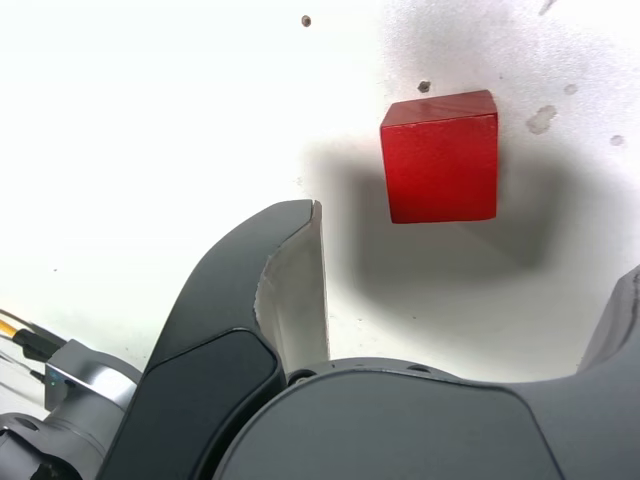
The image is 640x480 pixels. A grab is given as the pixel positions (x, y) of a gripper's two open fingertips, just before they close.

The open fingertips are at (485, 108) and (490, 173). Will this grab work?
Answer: No

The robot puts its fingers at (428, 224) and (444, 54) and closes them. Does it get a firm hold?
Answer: Yes

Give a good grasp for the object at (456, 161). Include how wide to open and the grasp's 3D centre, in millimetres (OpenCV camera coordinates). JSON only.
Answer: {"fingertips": [[367, 155], [521, 139]], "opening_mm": 61, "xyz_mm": [51, -38, 160]}

